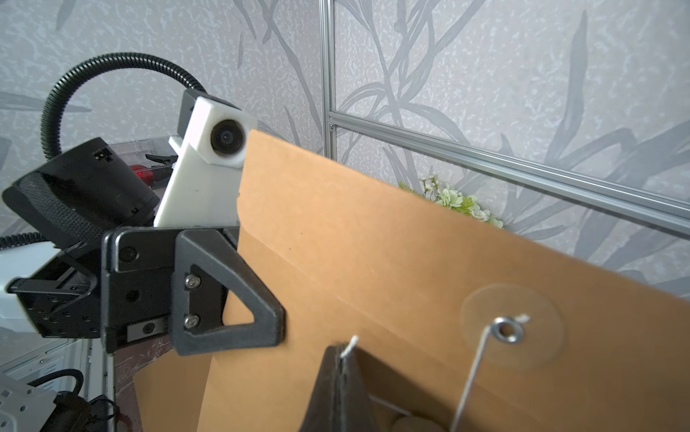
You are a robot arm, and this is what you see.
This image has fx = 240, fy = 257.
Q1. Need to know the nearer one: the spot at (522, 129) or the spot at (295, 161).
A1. spot at (295, 161)

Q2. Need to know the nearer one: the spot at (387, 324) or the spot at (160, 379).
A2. spot at (387, 324)

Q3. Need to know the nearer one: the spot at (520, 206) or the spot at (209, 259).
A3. spot at (209, 259)

